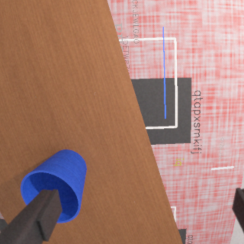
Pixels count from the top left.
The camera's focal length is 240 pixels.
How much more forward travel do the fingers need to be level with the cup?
0.196 meters
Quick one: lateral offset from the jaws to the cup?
left by 0.104 meters
